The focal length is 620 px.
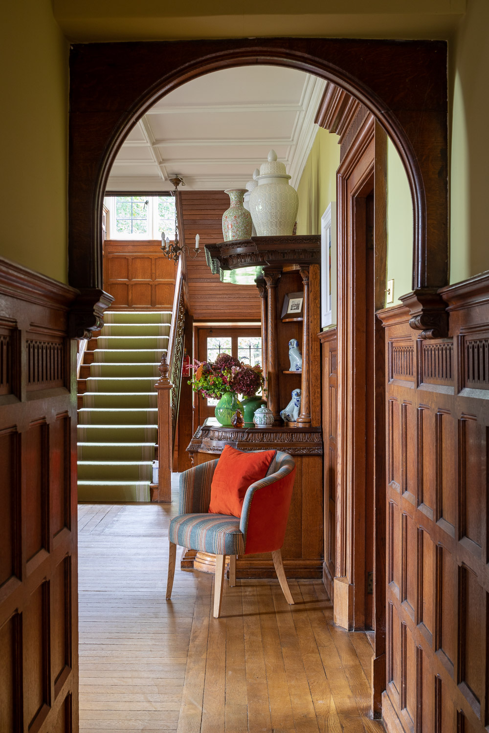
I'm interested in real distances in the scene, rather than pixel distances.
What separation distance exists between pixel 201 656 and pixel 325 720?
78 centimetres

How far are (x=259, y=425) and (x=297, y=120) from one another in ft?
7.12

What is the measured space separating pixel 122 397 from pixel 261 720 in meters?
5.78

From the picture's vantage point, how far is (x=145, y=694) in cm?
263

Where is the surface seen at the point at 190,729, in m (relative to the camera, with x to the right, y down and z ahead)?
(-0.21, 1.39, 2.38)

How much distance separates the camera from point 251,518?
11.4 ft

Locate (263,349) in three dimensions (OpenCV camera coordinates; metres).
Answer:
(0.16, -0.15, 5.42)

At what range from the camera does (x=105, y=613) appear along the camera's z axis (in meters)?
3.54

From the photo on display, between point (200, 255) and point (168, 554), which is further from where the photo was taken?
point (200, 255)

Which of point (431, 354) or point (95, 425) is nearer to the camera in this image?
point (431, 354)

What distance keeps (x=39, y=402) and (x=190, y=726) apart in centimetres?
160

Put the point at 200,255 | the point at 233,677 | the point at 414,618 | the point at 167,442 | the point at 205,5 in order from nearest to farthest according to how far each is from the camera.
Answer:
1. the point at 205,5
2. the point at 414,618
3. the point at 233,677
4. the point at 167,442
5. the point at 200,255

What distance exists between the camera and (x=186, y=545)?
3570mm

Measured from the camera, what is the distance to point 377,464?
2.50m

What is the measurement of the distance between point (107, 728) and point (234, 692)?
0.56 m

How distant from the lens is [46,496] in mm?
1588

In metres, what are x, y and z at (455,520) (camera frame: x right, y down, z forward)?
(0.54, 0.40, 1.59)

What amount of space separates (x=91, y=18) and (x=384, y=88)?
0.80 m

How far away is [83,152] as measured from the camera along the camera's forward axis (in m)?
1.72

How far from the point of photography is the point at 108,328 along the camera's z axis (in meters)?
9.68

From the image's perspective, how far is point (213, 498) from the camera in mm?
3881

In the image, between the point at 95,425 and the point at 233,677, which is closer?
the point at 233,677

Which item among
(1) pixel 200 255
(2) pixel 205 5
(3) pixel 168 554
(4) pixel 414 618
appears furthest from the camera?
(1) pixel 200 255
